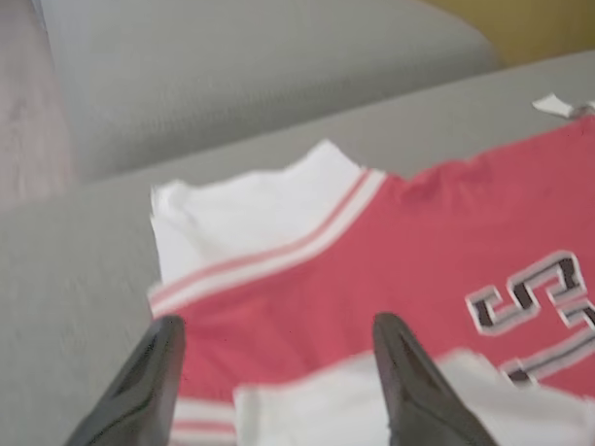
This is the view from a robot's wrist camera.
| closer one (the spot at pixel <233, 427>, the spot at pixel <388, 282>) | The spot at pixel <233, 427>. |
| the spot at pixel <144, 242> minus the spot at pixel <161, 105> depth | -0.248 meters. |
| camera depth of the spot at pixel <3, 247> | 0.281 meters. |
